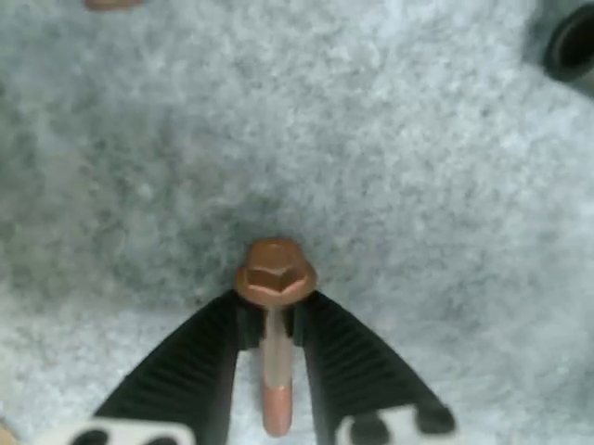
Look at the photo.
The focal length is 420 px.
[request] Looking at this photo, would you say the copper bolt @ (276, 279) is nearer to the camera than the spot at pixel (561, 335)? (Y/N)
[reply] Y
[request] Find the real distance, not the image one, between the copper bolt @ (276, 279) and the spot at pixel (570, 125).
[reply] ~0.088 meters
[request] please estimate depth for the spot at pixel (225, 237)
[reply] ~0.110 meters
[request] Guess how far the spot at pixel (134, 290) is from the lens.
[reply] ~0.112 meters
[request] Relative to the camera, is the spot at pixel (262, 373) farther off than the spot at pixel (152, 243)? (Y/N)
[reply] Y
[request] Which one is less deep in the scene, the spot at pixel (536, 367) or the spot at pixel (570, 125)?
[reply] the spot at pixel (570, 125)
